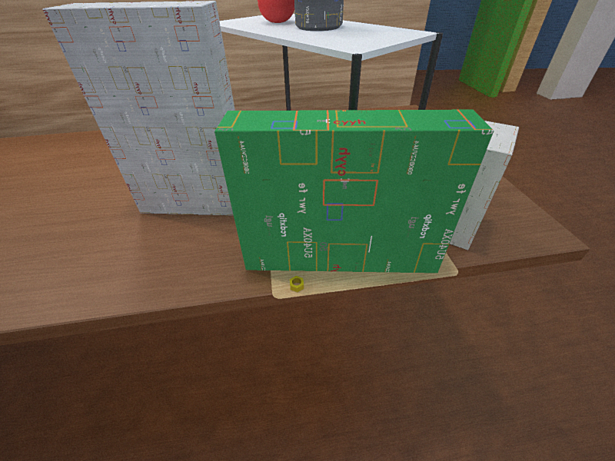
In terms of distance to the camera, between the box at pixel column 154, row 95 and the point at column 136, row 193 the larger belongs to the point at column 136, row 193.
In camera coordinates, the nut at pixel column 297, row 287 has a depth of 42.1 centimeters.
Measured in 3D, the distance from the point at column 316, row 160 to the nut at pixel column 297, row 287 is 17.8 centimeters.
